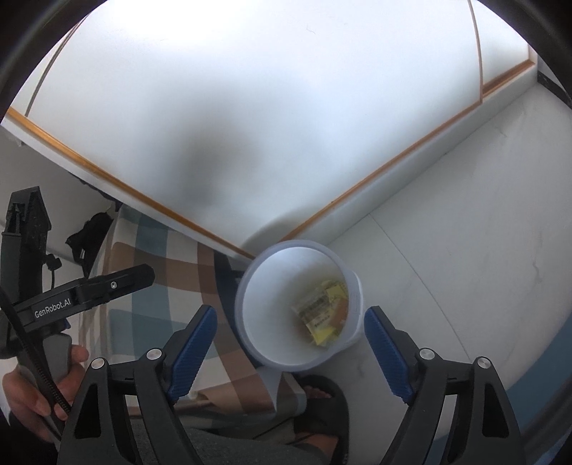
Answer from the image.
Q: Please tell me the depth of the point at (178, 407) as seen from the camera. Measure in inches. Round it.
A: Close to 7 inches.
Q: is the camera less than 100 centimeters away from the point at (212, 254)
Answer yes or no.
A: Yes.
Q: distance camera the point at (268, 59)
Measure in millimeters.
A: It's about 195 millimeters away.
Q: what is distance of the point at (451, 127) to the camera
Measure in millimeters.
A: About 381 millimeters.
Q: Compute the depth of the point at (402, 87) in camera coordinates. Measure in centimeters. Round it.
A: Close to 28 centimeters.
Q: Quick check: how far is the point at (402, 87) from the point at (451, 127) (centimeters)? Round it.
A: Estimated: 23 centimeters.
